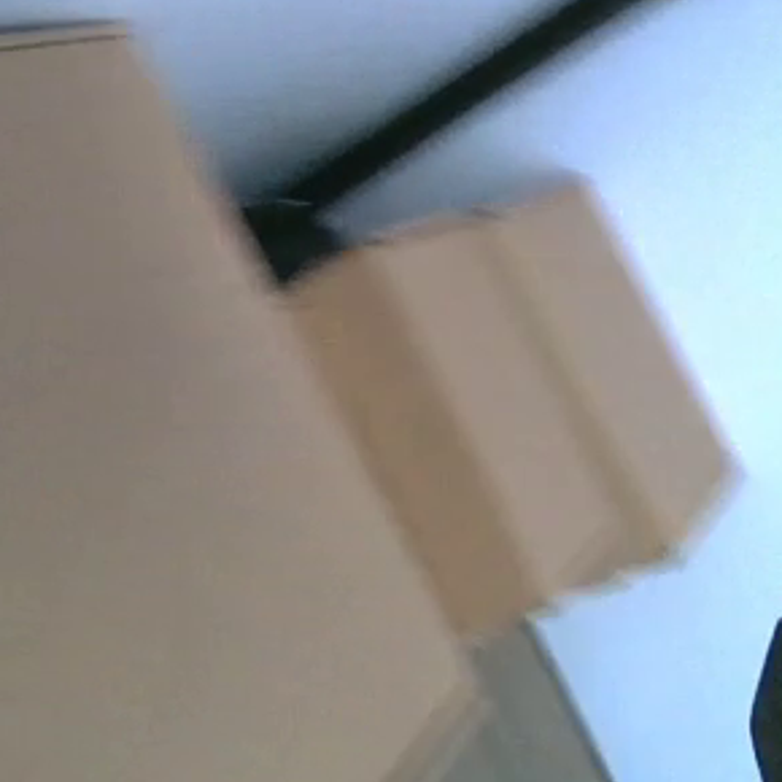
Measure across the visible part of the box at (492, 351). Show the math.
True size ≈ 19.9 cm
Edge pixels: (426, 223), (609, 578)
Size in the image = √((609 - 426)² + (578 - 223)²) = 399 px
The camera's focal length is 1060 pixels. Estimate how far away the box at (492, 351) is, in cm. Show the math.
Depth = focal length × true size / size in the image = 1060 × 19.9 / 399 = 52.9 cm
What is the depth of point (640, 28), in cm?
61.6
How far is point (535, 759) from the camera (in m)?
0.65
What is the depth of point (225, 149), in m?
0.58
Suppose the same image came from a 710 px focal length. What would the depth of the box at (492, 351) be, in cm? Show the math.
Depth = focal length × true size / size in the image = 710 × 19.9 / 399 = 35.4 cm
